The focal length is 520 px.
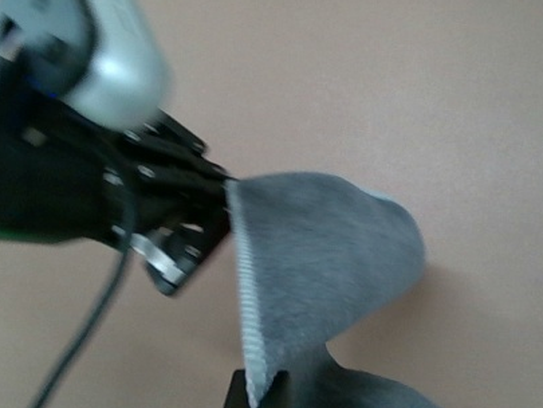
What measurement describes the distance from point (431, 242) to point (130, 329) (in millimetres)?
342

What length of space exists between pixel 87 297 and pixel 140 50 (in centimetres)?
49.7

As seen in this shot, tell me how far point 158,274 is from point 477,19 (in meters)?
0.400

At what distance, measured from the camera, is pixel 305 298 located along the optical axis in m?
0.181

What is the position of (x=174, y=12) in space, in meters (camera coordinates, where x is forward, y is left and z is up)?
(0.624, 0.114, 0.226)

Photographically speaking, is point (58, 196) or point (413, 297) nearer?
point (58, 196)

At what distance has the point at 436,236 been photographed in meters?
0.479

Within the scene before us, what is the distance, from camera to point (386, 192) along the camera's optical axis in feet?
1.644

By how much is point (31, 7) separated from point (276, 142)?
1.254ft

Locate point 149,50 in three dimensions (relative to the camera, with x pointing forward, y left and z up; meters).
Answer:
(0.182, 0.042, 0.053)

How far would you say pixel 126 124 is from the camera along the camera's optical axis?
18.7cm

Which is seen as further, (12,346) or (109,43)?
(12,346)

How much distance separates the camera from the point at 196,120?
1.946 ft

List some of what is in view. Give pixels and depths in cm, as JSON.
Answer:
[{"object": "towel", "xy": [322, 266], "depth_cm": 20.0}]

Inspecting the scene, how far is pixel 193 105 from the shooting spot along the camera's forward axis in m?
0.597

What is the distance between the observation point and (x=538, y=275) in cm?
44.3

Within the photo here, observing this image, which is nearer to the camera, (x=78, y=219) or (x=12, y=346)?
(x=78, y=219)

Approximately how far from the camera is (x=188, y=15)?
2.022 feet
